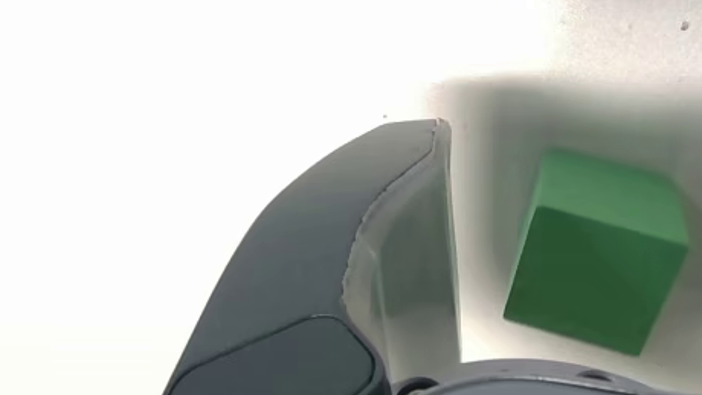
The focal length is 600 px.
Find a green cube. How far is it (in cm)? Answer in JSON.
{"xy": [605, 237], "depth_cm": 15.6}
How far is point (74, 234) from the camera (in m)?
0.254
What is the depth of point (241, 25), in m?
0.192
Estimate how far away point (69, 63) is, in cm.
21.4
